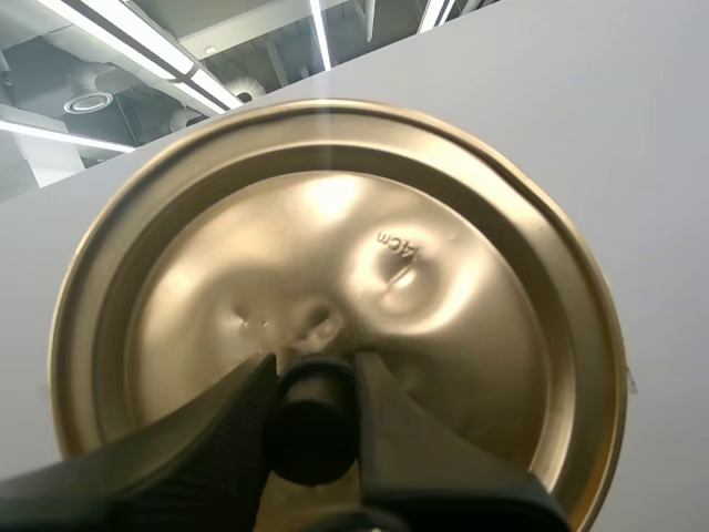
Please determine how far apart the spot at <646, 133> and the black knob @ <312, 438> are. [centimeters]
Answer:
34.2 centimeters
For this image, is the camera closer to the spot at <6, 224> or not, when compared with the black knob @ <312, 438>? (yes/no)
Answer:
no
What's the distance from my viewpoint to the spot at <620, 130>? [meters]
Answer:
0.324 meters
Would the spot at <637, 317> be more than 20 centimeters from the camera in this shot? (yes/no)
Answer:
yes
